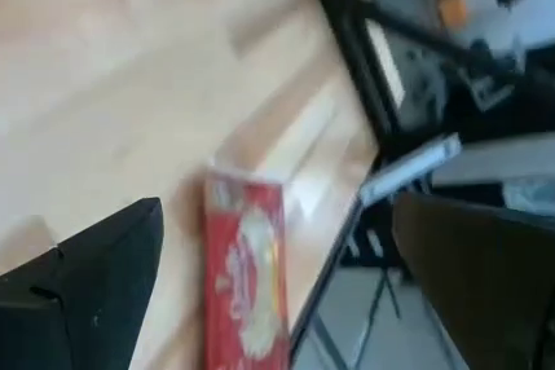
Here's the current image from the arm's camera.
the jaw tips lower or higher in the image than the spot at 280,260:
higher
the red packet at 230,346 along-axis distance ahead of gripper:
0.161 m
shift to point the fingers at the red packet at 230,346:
left by 0.017 m and down by 0.212 m
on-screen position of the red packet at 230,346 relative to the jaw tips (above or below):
below
